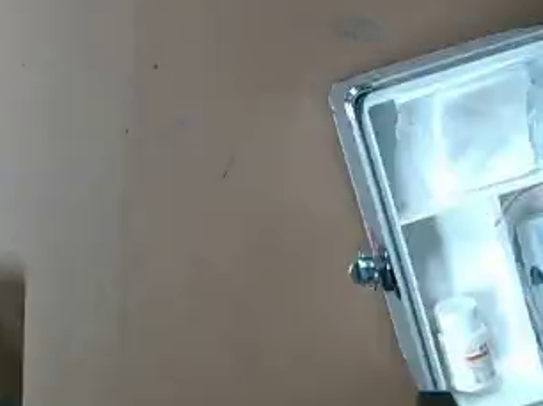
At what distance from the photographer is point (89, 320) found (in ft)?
1.88

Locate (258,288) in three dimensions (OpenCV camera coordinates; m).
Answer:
(-0.011, 0.069, 0.572)

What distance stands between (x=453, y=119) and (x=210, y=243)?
22.4cm

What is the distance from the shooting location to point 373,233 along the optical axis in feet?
1.66

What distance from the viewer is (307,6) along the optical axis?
53.2cm

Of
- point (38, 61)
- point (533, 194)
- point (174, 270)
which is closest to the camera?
point (533, 194)

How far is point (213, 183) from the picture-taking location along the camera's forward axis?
1.819ft

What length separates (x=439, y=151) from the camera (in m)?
0.45

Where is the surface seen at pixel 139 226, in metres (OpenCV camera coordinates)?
(-0.107, 0.018, 0.559)

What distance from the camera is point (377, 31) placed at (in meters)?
0.54

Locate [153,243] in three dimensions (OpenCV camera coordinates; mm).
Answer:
(-96, 32, 562)

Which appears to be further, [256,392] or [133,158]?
[256,392]

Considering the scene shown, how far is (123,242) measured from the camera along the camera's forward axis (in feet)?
1.84

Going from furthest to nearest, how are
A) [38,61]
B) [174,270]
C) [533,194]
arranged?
[174,270] → [38,61] → [533,194]

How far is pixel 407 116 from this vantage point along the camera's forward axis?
1.456ft

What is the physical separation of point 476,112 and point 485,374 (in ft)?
0.59

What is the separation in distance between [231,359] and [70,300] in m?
0.14

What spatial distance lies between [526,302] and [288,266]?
0.19 m

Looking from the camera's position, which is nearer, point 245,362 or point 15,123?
point 15,123

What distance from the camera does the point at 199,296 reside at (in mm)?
572

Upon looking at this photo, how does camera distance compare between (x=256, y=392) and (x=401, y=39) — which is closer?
(x=401, y=39)

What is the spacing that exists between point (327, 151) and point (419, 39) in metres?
0.12

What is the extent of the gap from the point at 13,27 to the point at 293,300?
0.31 metres
